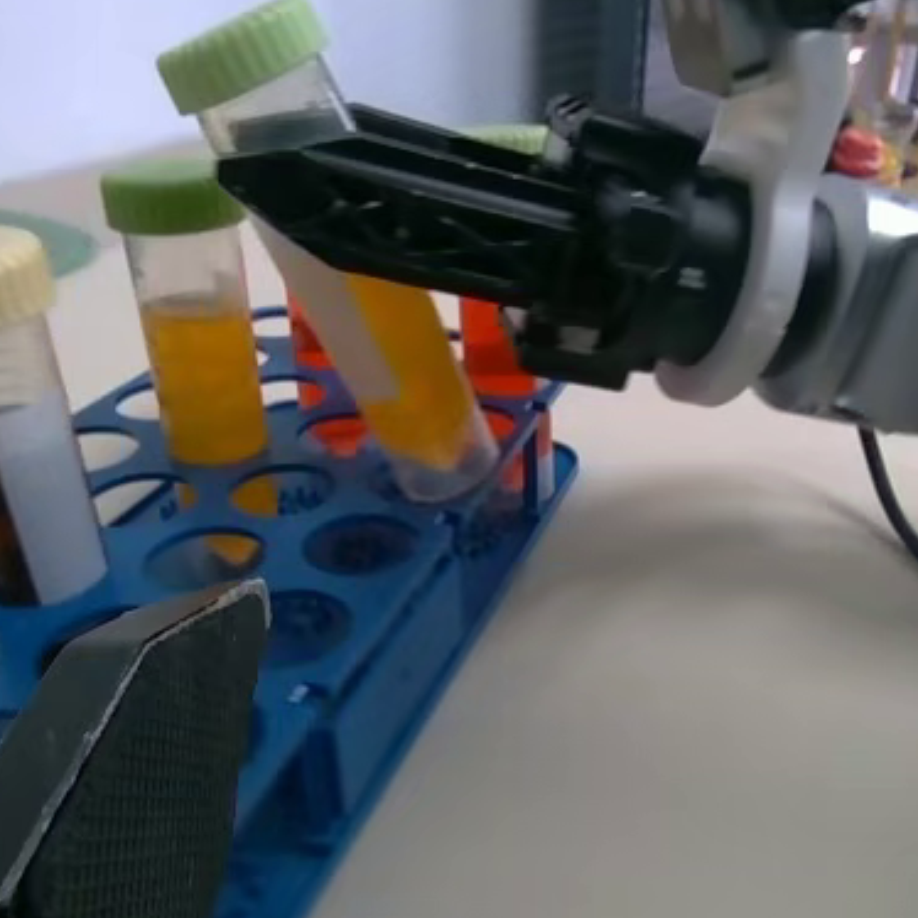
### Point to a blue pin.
I can't tell, because I don't see any blue pin.

